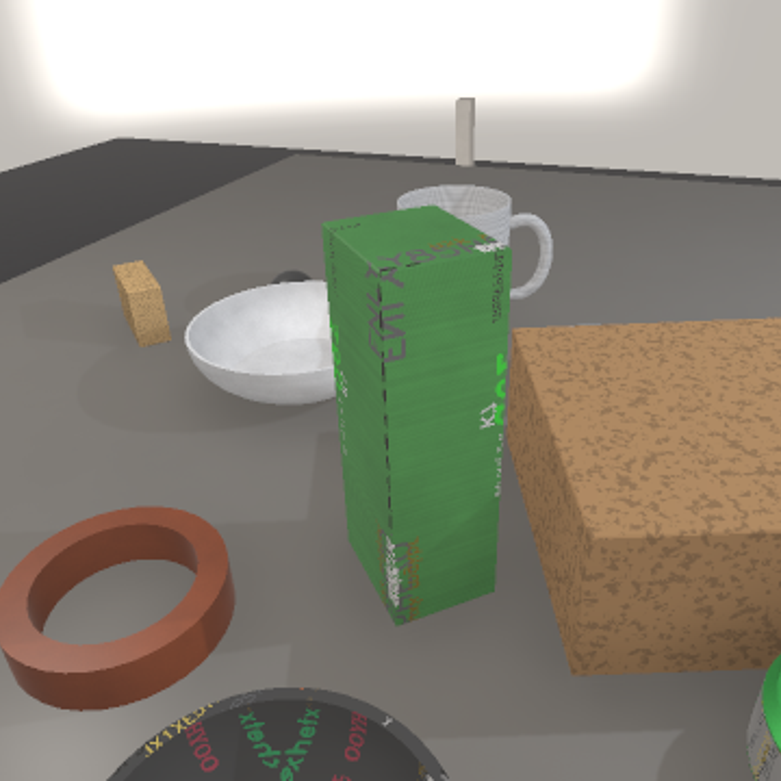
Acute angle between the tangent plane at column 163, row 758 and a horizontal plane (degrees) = 77°
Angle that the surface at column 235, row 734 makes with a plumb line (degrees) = 20°
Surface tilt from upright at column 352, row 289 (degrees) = 0°
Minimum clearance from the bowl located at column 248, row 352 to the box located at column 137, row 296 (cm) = 6 centimeters
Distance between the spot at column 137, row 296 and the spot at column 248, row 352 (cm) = 10 centimeters
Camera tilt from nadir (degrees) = 60°
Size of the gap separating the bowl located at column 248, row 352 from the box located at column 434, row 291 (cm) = 11 centimeters
